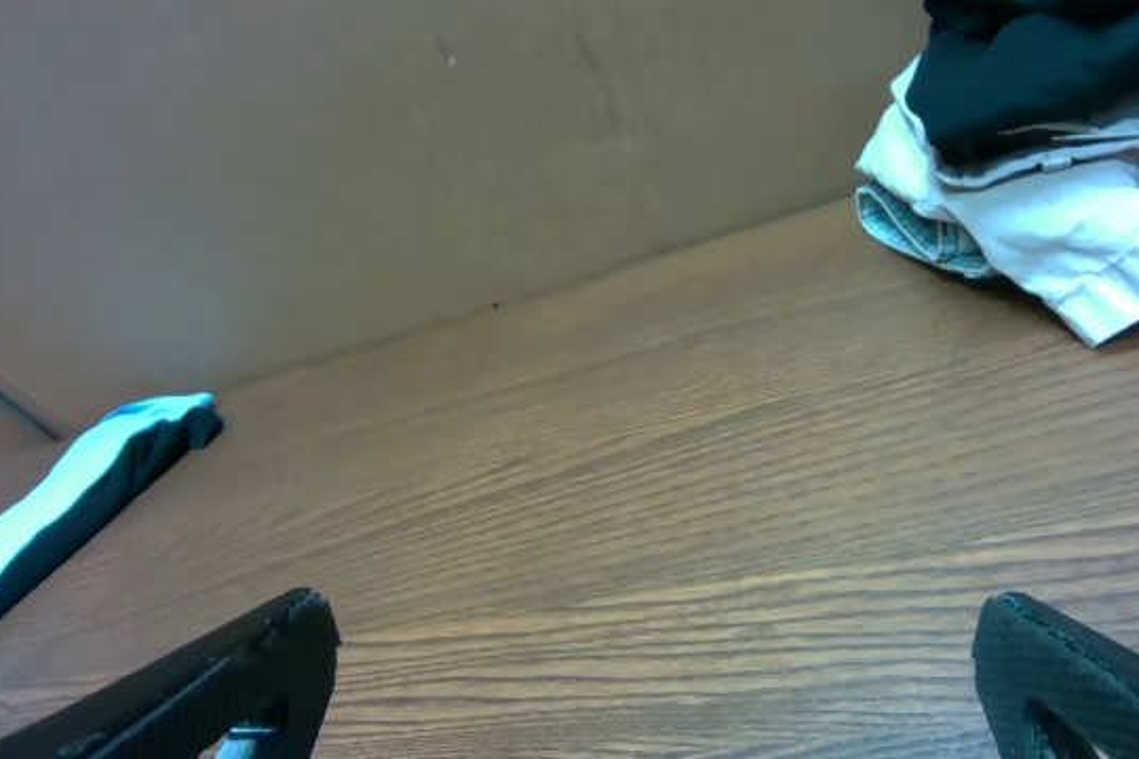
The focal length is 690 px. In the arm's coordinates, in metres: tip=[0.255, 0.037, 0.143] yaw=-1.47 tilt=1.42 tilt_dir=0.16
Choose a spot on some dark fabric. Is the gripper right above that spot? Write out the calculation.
Dark fabric: at (1028, 66)
Going straight down, the gripper lands: below the image
Gap right in the image ≈ 0.166 m
Gap up in the image ≈ 0.280 m
Image right, in the arm's axes = (cos(yaw), sin(yaw)) = (cos(-1.47), sin(-1.47)) = (0.101, -0.995)
Image up, in the arm's axes = (-sin(yaw), cos(yaw)) = (0.995, 0.101)
Move = gap right × image right + gap up × image up = 0.166 × (0.101, -0.995) + 0.280 × (0.995, 0.101) = (0.295, -0.137) m
Target = tip + move = (0.255, 0.037) + (0.295, -0.137) = (0.550, -0.100) m
Length of the move = √(0.295² + (-0.137)²) = 0.325 m
Lined up (within 0.02 m)? 0.325 ≥ 0.02, so no
